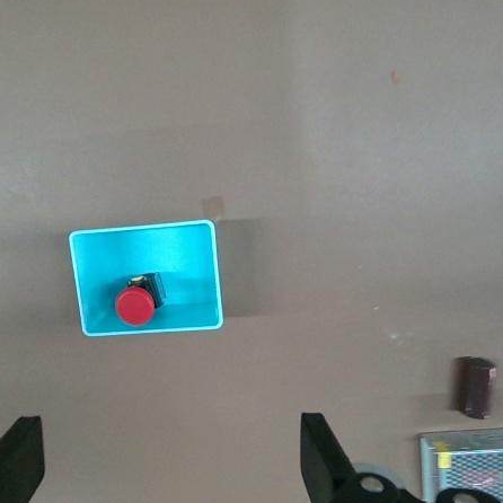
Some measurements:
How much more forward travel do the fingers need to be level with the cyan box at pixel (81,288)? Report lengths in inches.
Approximately 11.1 in.
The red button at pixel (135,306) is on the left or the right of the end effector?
Left, I think.
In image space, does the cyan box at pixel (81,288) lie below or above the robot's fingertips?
In the image, the cyan box at pixel (81,288) is above the robot's fingertips.
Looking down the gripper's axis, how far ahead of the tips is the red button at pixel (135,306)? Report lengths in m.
I'd say 0.268 m.
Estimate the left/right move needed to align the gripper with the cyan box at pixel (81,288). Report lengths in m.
About 0.112 m left.
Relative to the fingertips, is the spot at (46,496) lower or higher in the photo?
The spot at (46,496) is lower in the photo.
